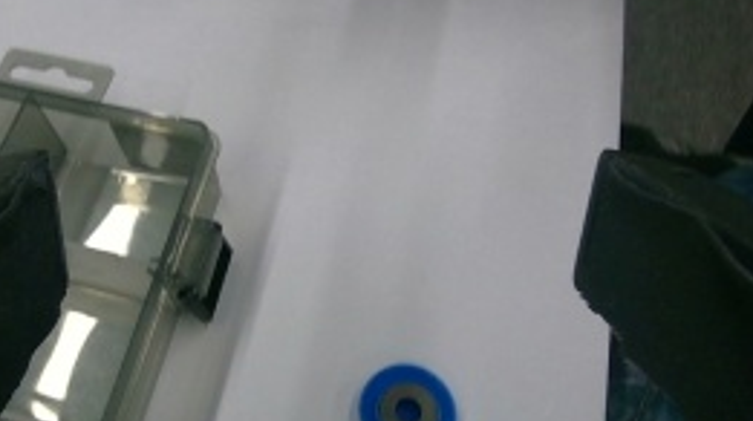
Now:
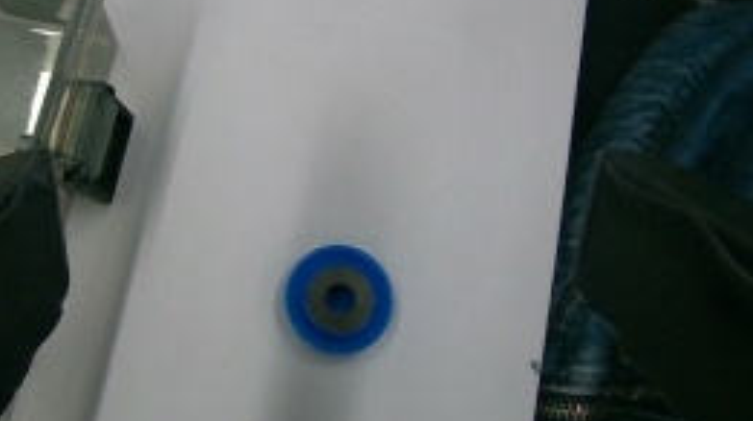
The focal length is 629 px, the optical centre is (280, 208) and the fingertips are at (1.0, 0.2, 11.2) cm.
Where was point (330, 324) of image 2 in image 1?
out of view
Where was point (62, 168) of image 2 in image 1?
[177, 287]
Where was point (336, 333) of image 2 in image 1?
out of view
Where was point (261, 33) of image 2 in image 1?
[337, 185]
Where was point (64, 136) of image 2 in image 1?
[183, 261]
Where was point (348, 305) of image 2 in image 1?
[415, 418]
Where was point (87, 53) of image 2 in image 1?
[201, 198]
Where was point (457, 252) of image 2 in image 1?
[514, 375]
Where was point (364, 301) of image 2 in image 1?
[430, 415]
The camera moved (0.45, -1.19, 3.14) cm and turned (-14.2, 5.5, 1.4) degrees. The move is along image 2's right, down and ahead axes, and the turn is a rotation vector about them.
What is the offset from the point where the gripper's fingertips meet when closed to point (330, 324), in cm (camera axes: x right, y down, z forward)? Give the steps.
Match in image 1: out of view, so can't triangulate
Depth ≈ 16.8 cm
Right of the camera = (x - centre x) * depth / focal length = (330 - 280) * 16.8 / 629 = 1.3 cm
Down from the camera = (y - centre y) * depth / focal length = (324 - 208) * 16.8 / 629 = 3.1 cm
Offset = (right, down, depth) - fingertips = (1.3, 3.1, 16.8) - (1.0, 0.2, 11.2) = (0.3, 2.9, 5.6) cm
Between the fingers? no
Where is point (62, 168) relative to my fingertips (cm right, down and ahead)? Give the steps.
Match in image 1: (177, 287)
Lens distortion: small
Without the rotation = (177, 287) rotated by (14.2, -5.5, -1.4) degrees = (114, 134)
Disparity in x = 114 - 62 = 52 px
Pixels from centre = 114 - 280 = -166 px
Depth = (focal length * move right - pixels from centre * move ahead) / disparity = (629 * 0.45 - (-166) * 3.14) / 52 = (283.05 - (-521.24)) / 52 = 804.29 / 52 = 15.5 cm
Right of the camera = (x - centre x) * depth / focal length = (62 - 280) * 15.5 / 629 = -5.4 cm
Down from the camera = (y - centre y) * depth / focal length = (168 - 208) * 15.5 / 629 = -1.0 cm
Offset = (right, down, depth) - fingertips = (-5.4, -1.0, 15.5) - (1.0, 0.2, 11.2) = (-6.4, -1.2, 4.3) cm
Between the fingers? no
